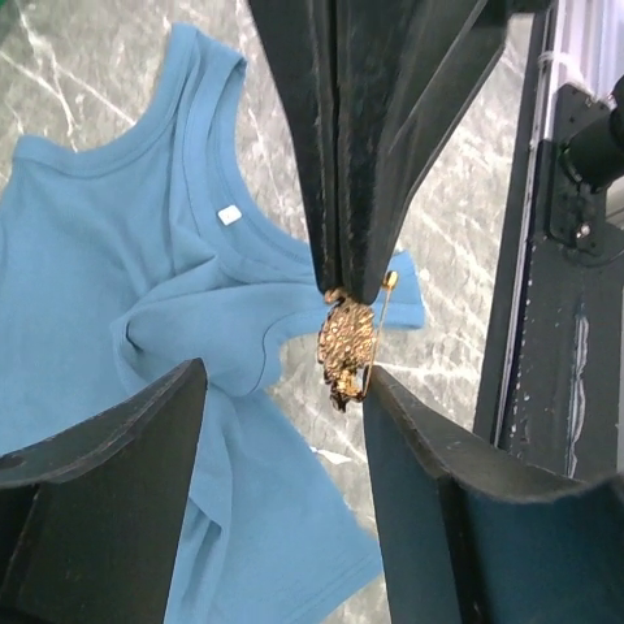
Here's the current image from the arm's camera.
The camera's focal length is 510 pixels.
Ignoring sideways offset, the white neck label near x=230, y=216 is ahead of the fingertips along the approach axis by twenty-three centimetres.
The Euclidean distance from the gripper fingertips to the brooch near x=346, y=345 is three centimetres.
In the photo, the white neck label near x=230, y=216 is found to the left of the gripper.
